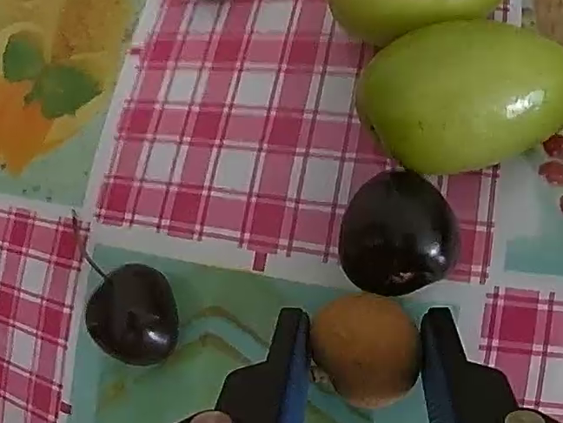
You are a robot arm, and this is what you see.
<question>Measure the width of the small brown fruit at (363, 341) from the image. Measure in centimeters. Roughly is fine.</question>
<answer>Just about 2 centimeters.</answer>
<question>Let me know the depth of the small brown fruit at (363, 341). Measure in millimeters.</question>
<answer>I'd estimate 111 millimeters.</answer>
